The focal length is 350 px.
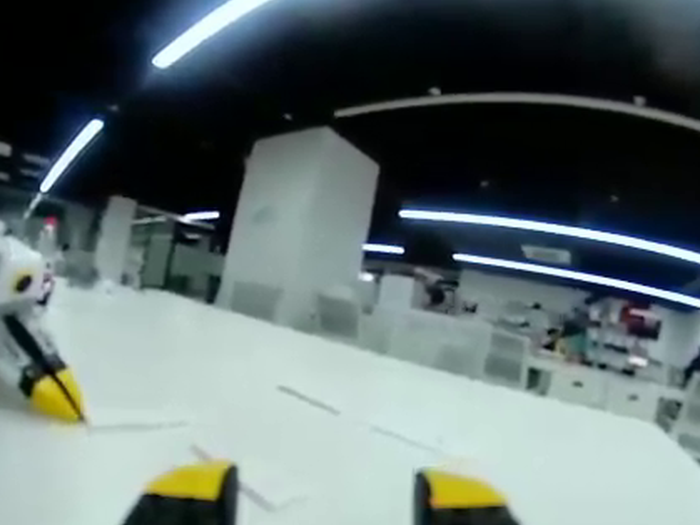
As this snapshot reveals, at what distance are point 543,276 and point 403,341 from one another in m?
3.98

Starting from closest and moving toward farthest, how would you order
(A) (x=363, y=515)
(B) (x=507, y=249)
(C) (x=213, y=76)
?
1. (A) (x=363, y=515)
2. (C) (x=213, y=76)
3. (B) (x=507, y=249)

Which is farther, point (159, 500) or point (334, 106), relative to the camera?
point (334, 106)

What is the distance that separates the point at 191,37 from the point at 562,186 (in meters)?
4.00

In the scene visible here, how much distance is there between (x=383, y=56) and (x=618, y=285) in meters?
4.16

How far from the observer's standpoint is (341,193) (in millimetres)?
3545

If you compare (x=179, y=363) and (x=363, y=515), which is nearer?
(x=363, y=515)

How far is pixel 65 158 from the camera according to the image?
3517 mm

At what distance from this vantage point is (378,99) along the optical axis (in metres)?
2.92

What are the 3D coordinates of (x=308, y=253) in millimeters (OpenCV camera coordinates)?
(-379, -85, 3197)

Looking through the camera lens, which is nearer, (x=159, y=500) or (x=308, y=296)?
(x=159, y=500)

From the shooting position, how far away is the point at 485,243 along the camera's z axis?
467.5 centimetres

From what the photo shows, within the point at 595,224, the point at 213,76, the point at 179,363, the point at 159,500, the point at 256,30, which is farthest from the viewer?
the point at 595,224

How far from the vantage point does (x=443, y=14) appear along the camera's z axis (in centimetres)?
185.9

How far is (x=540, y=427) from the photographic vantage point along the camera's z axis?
46.4 centimetres

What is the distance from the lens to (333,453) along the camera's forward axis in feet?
0.95

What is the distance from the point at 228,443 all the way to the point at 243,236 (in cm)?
337.2

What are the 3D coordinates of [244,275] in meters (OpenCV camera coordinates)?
(-1.018, 0.113, 3.305)

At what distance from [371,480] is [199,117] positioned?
13.017 ft

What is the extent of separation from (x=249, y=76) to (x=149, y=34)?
39.50 inches

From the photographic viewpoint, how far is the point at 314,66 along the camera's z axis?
2587mm

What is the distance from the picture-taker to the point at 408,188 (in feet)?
15.03

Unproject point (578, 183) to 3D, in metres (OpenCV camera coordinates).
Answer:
(2.634, -0.980, 3.358)
